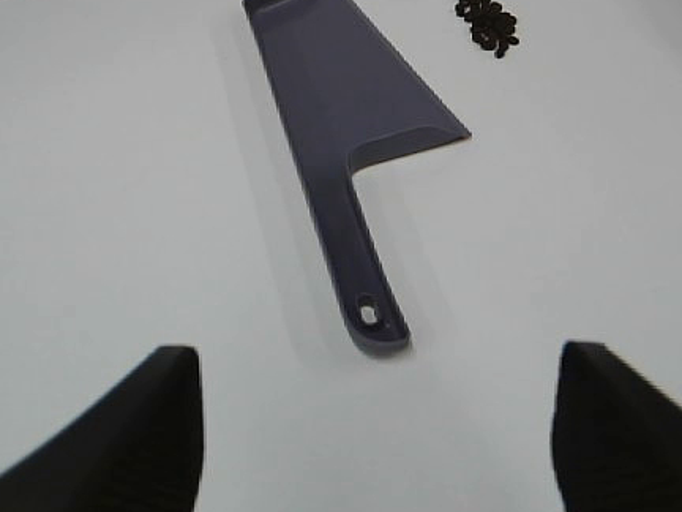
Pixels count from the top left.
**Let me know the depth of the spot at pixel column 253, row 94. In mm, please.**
559 mm

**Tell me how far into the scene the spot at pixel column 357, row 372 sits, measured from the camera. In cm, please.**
41.6 cm

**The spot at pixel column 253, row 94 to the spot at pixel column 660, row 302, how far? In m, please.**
0.309 m

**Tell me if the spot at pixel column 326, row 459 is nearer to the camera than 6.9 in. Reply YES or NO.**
NO

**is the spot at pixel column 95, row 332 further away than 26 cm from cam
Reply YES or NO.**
YES

